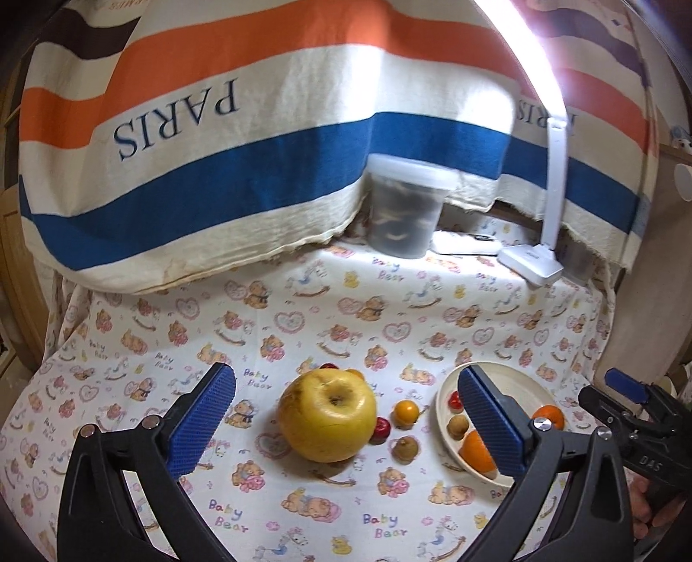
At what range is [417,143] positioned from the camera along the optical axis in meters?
0.291

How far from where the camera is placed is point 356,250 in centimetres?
29.2

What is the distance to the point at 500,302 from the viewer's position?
313 millimetres

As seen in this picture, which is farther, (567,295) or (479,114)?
(567,295)

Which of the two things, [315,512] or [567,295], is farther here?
[567,295]

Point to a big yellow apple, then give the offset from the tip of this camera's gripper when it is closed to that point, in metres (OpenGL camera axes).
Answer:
[327,413], offset (-0.013, -0.063, -0.060)

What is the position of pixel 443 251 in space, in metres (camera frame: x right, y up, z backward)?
(0.126, 0.047, -0.322)

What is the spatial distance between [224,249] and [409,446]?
0.836ft

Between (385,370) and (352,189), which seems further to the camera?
(385,370)

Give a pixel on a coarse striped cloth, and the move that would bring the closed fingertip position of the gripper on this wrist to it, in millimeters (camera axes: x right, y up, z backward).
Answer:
[259, 143], offset (-72, 158, -62)

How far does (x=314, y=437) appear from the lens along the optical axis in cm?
18.3

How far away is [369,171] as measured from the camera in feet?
0.885

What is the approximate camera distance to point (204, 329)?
30.3cm

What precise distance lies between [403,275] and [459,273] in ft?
0.232

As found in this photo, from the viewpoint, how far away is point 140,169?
0.170 metres

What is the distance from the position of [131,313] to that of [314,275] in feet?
0.875

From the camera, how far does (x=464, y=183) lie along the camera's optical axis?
0.289 meters

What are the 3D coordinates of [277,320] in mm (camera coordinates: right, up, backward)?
(-79, -37, -308)

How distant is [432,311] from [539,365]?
260mm
